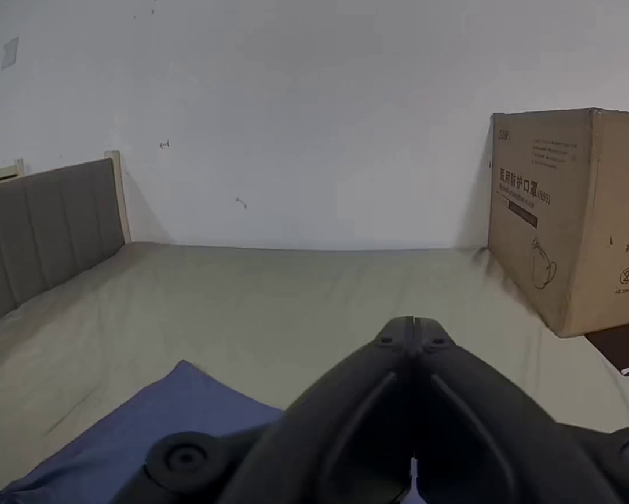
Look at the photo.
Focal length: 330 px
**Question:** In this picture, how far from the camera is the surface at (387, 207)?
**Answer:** The range from the camera to the surface at (387, 207) is 114.6 centimeters.

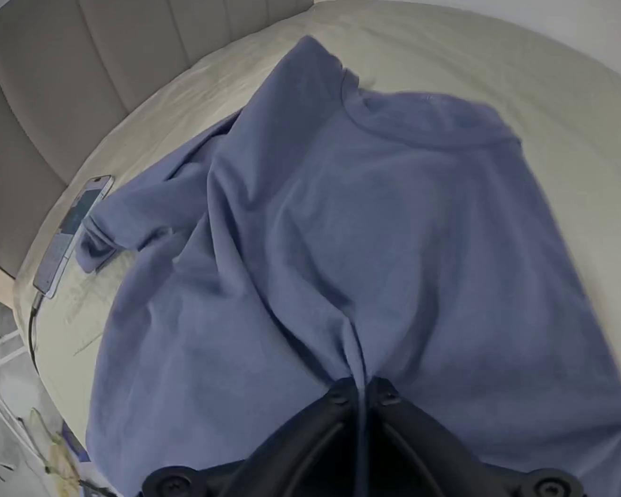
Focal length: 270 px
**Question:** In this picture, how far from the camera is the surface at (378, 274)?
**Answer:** The range from the camera to the surface at (378, 274) is 13.2 centimeters.

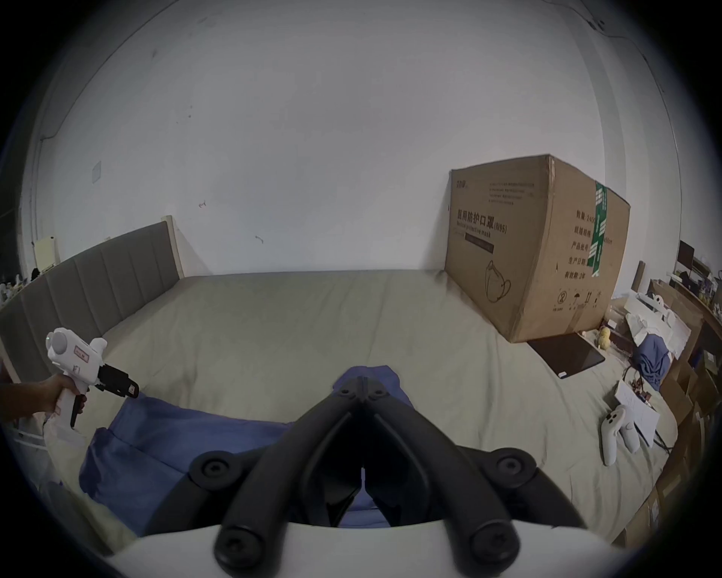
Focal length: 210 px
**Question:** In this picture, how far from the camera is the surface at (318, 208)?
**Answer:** The range from the camera to the surface at (318, 208) is 92.2 centimeters.

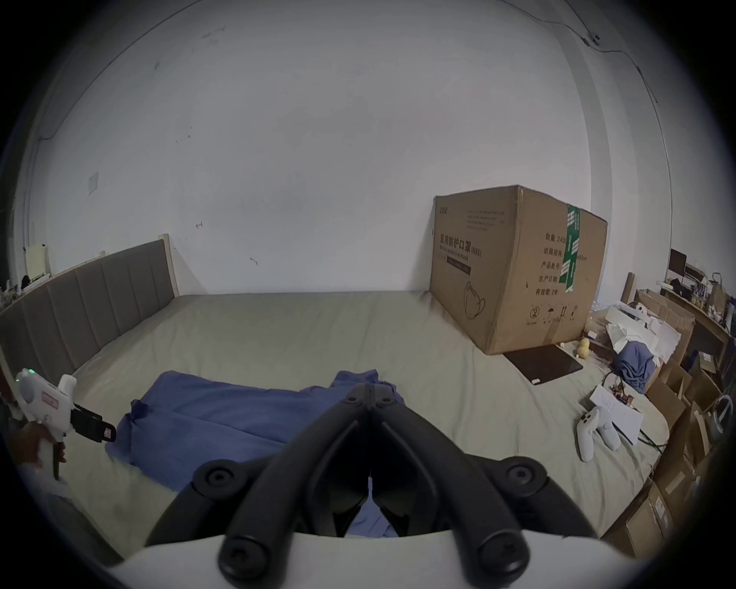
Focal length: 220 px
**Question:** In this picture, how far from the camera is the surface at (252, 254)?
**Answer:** The range from the camera to the surface at (252, 254) is 101.6 centimeters.

